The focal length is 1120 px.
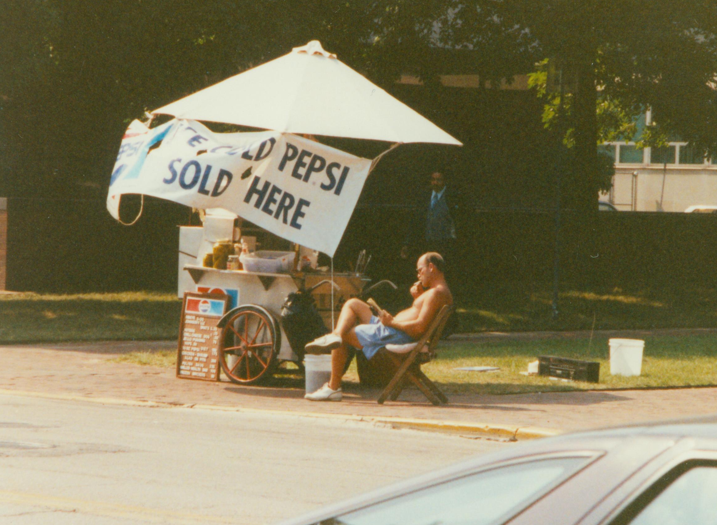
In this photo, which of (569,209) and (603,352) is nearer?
(603,352)

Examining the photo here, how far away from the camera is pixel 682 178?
189ft

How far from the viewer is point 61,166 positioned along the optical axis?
83.9 ft

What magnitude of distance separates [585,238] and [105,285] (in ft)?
33.9

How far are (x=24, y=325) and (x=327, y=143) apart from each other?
834 centimetres

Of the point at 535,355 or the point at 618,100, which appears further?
the point at 618,100

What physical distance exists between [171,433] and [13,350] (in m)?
6.60

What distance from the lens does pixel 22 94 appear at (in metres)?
22.3

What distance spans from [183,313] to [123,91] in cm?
1033

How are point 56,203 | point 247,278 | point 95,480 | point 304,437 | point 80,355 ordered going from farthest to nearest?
point 56,203 > point 80,355 > point 247,278 > point 304,437 > point 95,480

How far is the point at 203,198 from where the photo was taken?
11921 millimetres

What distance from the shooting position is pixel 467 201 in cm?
2539

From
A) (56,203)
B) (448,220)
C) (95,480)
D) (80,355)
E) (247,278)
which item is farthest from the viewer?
(56,203)

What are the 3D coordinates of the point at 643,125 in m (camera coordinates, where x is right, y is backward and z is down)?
(13.03, -51.21, -6.27)

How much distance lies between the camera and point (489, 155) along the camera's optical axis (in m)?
32.0

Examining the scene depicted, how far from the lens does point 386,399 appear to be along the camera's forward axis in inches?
445

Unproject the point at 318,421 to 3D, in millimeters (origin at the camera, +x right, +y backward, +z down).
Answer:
(-366, -10405, 1476)

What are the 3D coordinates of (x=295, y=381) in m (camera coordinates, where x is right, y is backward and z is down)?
(-0.73, -13.05, 1.38)

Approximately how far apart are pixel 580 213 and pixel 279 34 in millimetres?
7772

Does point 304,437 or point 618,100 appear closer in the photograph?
point 304,437

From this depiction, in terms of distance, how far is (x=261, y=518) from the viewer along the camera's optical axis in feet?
20.8

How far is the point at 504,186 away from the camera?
106 feet

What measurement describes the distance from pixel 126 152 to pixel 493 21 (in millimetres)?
11793
